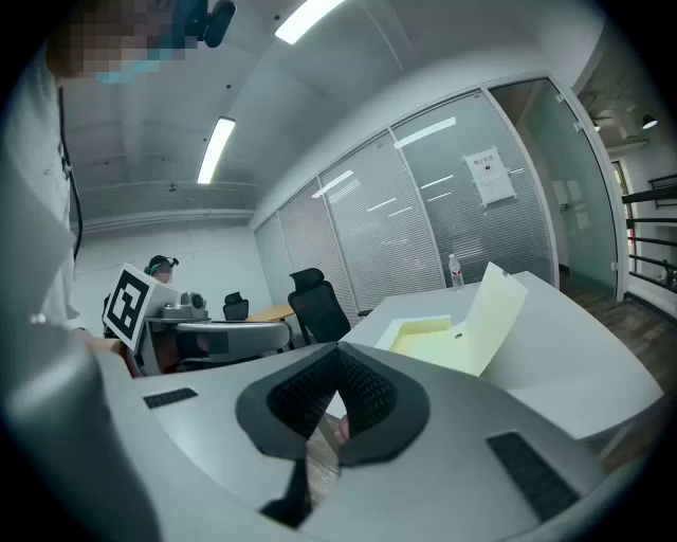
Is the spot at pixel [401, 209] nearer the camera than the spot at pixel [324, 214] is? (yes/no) Yes
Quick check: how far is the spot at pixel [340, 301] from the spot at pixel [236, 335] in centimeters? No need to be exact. 199
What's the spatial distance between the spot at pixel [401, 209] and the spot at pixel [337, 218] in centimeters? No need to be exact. 76
